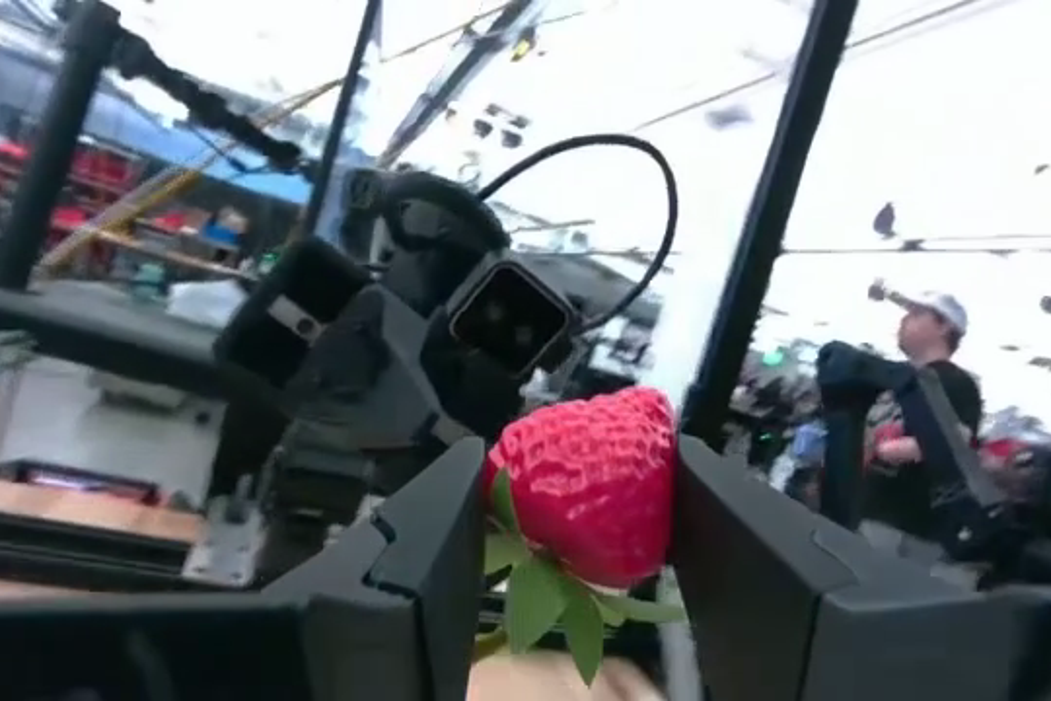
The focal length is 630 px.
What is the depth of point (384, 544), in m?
0.068
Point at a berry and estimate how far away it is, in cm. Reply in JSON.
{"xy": [584, 456], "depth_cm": 9.4}
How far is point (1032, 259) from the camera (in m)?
3.396
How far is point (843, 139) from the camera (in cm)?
386.3
